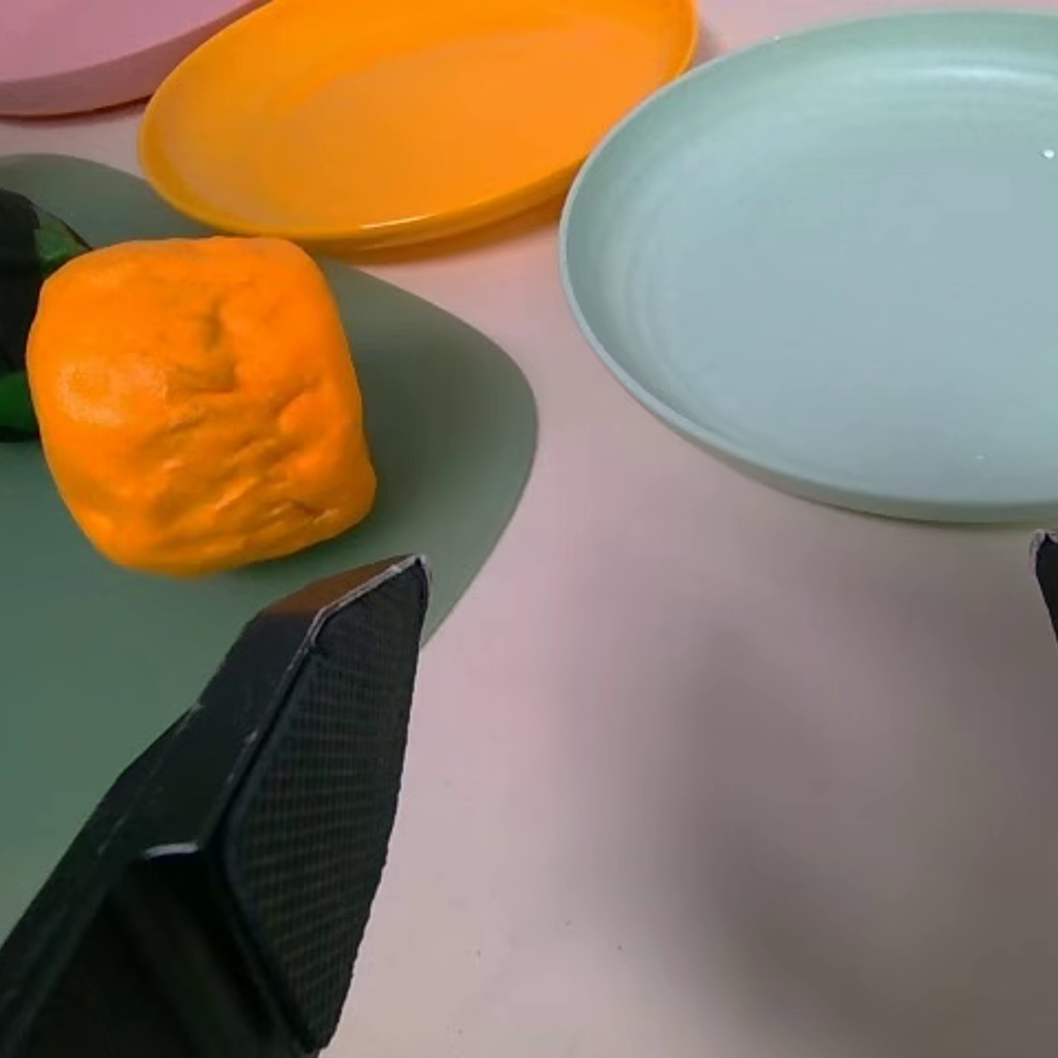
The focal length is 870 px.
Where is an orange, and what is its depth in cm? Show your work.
Position in the image: (201, 404)
Opposite edges: (162, 241), (231, 567)
Size in the image = sqrt((231 - 162)^2 + (567 - 241)^2) = 333 px
True size ≈ 6.3 cm
Depth = focal length * true size / size in the image = 870 * 6.3 / 333 = 16.5 cm
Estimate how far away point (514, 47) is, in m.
0.336
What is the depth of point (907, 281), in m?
0.226
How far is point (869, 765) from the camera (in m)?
0.152
